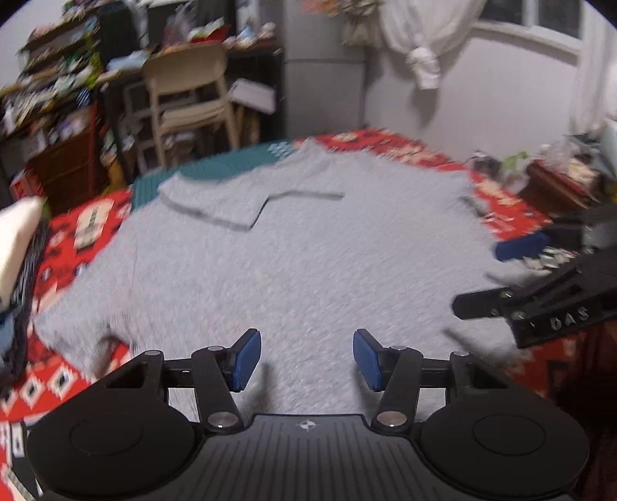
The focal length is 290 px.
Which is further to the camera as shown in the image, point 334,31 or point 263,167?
point 334,31

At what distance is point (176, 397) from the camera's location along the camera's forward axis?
6.39 inches

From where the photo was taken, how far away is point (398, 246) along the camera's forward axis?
0.279m

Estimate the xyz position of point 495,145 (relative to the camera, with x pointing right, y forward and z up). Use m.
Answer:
(0.827, 0.984, 0.542)

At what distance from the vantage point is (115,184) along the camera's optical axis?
1356 millimetres

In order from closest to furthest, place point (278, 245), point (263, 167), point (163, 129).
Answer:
point (278, 245) < point (263, 167) < point (163, 129)

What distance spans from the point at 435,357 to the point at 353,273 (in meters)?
0.104

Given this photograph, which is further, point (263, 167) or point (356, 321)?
point (263, 167)

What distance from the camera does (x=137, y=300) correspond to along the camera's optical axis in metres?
0.221

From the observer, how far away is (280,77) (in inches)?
51.67

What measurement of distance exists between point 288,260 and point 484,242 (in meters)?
0.223

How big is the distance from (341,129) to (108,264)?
5.607 ft

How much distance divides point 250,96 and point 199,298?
149.1 cm

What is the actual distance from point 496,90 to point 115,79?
175.9 cm

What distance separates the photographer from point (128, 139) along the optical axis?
128.8 cm

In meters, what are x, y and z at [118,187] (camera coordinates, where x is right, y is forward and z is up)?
(-1.105, 1.362, 0.470)

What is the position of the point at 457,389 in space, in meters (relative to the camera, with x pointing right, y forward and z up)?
(0.042, 0.068, -0.034)

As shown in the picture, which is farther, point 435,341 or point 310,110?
point 310,110

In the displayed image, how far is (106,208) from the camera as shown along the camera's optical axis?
36.9cm

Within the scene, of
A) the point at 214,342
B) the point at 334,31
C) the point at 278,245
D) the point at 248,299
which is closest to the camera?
the point at 214,342

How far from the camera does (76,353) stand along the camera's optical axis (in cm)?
17.9

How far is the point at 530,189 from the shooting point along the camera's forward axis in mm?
602

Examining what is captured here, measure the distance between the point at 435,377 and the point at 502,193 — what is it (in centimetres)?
44.5
